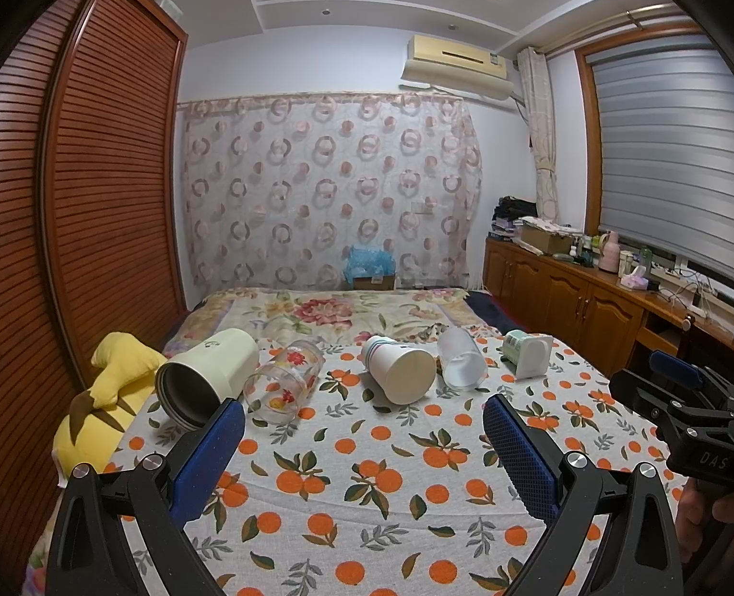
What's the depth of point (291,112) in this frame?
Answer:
Approx. 180.9 centimetres.
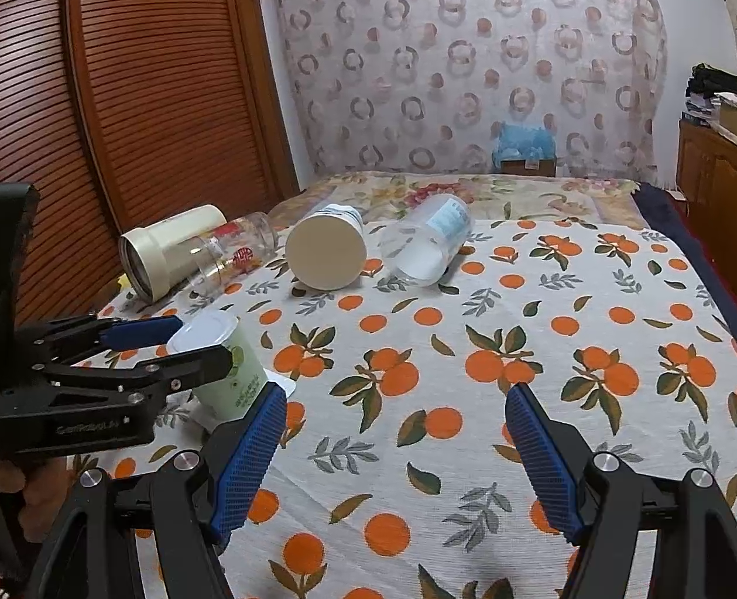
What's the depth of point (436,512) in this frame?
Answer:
Approx. 14.5 centimetres.
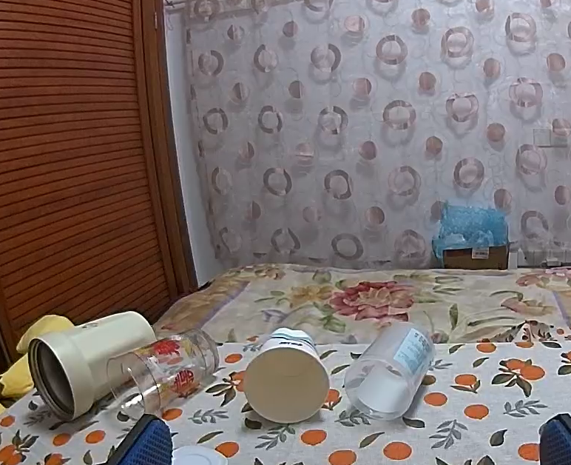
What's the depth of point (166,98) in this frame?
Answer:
Approx. 228.3 centimetres.
